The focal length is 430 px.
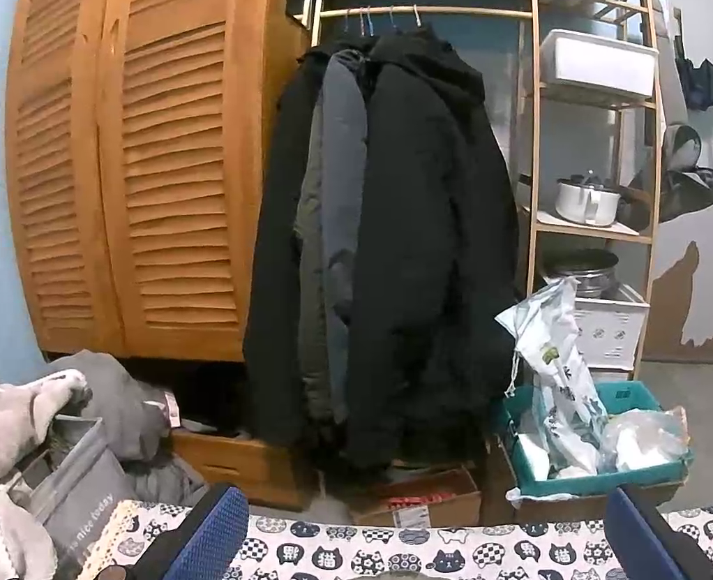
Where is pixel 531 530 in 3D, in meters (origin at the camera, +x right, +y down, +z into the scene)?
(0.218, 0.303, 0.448)

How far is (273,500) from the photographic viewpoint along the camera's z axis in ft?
3.082

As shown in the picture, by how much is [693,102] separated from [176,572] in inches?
72.77

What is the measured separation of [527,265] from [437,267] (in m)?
0.317

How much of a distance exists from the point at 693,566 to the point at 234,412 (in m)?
1.058

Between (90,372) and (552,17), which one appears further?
(552,17)

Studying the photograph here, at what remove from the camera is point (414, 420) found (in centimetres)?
77.8

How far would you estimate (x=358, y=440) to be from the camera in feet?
2.263

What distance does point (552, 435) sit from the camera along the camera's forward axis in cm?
65.5

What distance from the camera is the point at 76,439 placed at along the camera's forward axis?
56.1cm

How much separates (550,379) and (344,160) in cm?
47.9

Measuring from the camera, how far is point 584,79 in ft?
2.217

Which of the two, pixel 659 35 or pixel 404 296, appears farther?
pixel 659 35

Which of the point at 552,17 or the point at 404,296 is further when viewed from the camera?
the point at 552,17

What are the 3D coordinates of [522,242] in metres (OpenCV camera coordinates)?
(0.378, -0.118, 0.936)

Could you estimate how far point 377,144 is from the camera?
64.2 cm

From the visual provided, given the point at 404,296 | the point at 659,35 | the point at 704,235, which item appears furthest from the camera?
the point at 704,235

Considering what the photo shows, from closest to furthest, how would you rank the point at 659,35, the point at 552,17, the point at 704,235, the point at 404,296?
the point at 404,296
the point at 659,35
the point at 552,17
the point at 704,235

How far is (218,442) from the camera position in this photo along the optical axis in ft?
3.029

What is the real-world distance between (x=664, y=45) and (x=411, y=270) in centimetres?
85.2

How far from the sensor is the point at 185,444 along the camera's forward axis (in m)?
0.944

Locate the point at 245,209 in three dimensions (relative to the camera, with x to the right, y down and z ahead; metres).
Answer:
(-0.198, -0.146, 0.735)

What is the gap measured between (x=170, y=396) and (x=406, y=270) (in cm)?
71.1
